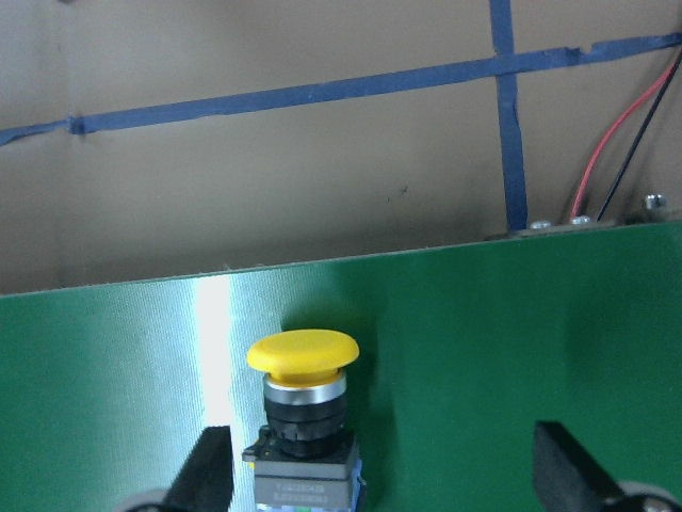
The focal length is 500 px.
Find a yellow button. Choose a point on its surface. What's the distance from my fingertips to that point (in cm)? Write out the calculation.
Where the fingertips would meet: pixel (379, 434), depth ≈ 16.0 cm
Yellow button: pixel (304, 357), depth ≈ 17.0 cm
Forward = object depth - fingertip depth = 17.0 - 16.0 = 1.0 cm
Right of the fingertips ≈ -2.5 cm
Down from the fingertips ≈ -2.3 cm
Distance = sqrt(forward^2 + right^2 + down^2) = sqrt(1.0^2 + (-2.5)^2 + (-2.3)^2) = 3.5 cm
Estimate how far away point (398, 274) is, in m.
0.19
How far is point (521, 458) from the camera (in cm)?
18.3
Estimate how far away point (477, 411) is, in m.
0.18
